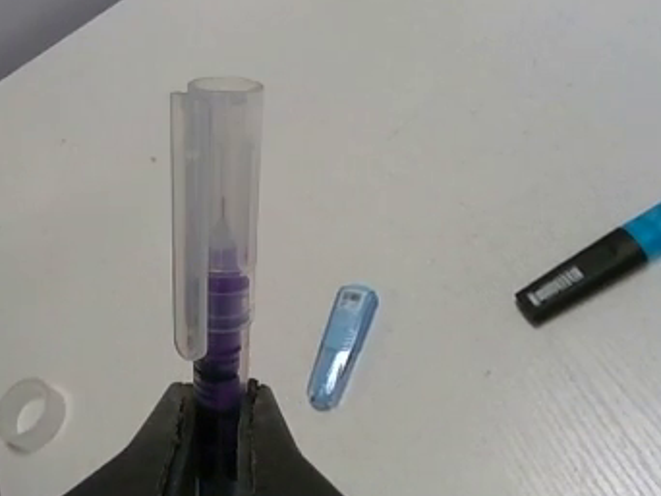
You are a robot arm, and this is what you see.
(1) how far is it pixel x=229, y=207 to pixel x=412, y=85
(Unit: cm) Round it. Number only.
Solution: 51
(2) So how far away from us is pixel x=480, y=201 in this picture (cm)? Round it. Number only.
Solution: 53
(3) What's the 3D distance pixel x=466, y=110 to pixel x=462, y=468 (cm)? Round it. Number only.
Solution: 27
